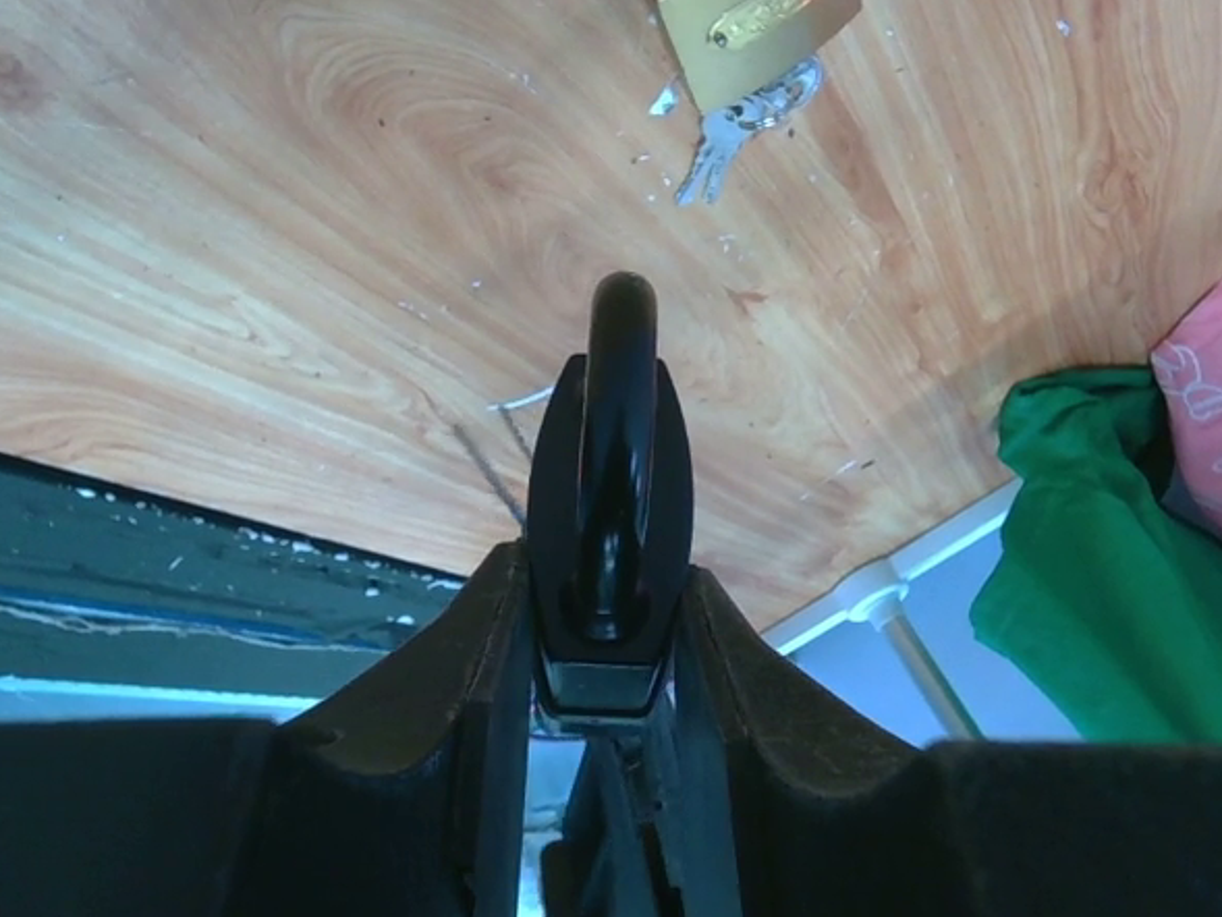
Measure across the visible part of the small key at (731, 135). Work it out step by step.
True size ≈ 5.8 cm
Edges: (677, 193), (801, 62)
Size in pixels = sqrt((801 - 677)^2 + (193 - 62)^2) = 180 px
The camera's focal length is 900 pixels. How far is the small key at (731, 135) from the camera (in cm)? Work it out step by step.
Depth = focal length * true size / size in pixels = 900 * 5.8 / 180 = 29.0 cm
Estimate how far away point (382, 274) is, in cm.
28.8
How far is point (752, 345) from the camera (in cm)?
40.8
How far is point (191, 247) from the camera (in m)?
0.251
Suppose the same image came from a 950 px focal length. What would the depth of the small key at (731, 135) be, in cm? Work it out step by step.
Depth = focal length * true size / size in pixels = 950 * 5.8 / 180 = 30.6 cm
